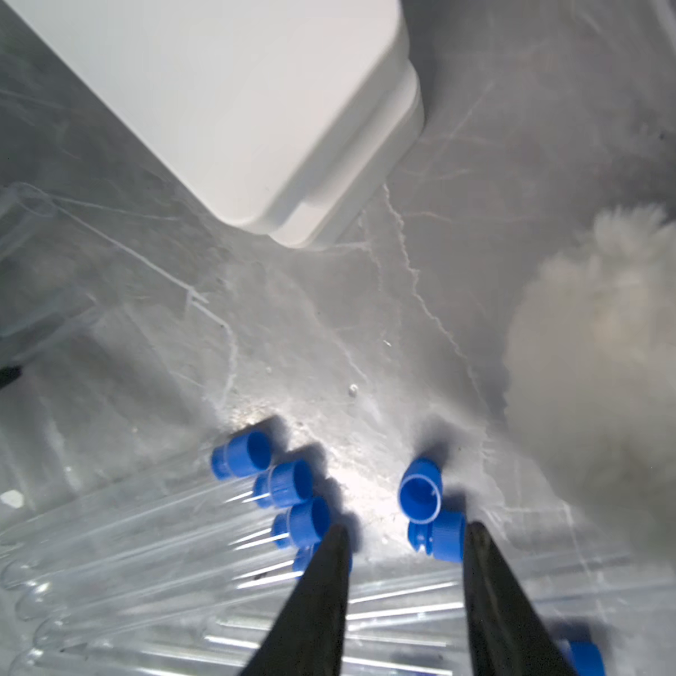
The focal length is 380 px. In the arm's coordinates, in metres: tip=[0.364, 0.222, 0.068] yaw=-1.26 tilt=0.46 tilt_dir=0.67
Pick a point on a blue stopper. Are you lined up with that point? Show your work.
Blue stopper: at (420, 484)
Spot straight below the gripper: (415, 479)
Offset right in the image ≈ 0.002 m
Offset up in the image ≈ -0.003 m
Image right, in the arm's axes = (cos(yaw), sin(yaw)) = (cos(-1.26), sin(-1.26)) = (0.306, -0.952)
Image up, in the arm's axes = (-sin(yaw), cos(yaw)) = (0.952, 0.306)
Move = offset right * image right + offset up * image up = 0.002 * (0.306, -0.952) + (-0.003) * (0.952, 0.306) = (-0.002, -0.003) m
Target = tip + move = (0.364, 0.222) + (-0.002, -0.003) = (0.362, 0.219) m
Distance to move = sqrt((-0.002)^2 + (-0.003)^2) = 0.004 m
Lined up (within 0.02 m)? 0.004 < 0.02, so yes
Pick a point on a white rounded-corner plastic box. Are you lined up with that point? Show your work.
White rounded-corner plastic box: at (266, 94)
Spot straight below the gripper: (415, 479)
Offset right in the image ≈ -0.031 m
Offset up in the image ≈ 0.102 m
Image right, in the arm's axes = (cos(yaw), sin(yaw)) = (cos(-1.26), sin(-1.26)) = (0.306, -0.952)
Image up, in the arm's axes = (-sin(yaw), cos(yaw)) = (0.952, 0.306)
Move = offset right * image right + offset up * image up = -0.031 * (0.306, -0.952) + 0.102 * (0.952, 0.306) = (0.088, 0.061) m
Target = tip + move = (0.364, 0.222) + (0.088, 0.061) = (0.452, 0.283) m
Distance to move = sqrt(0.088^2 + 0.061^2) = 0.107 m
Lined up (within 0.02 m)? 0.107 >= 0.02, so no
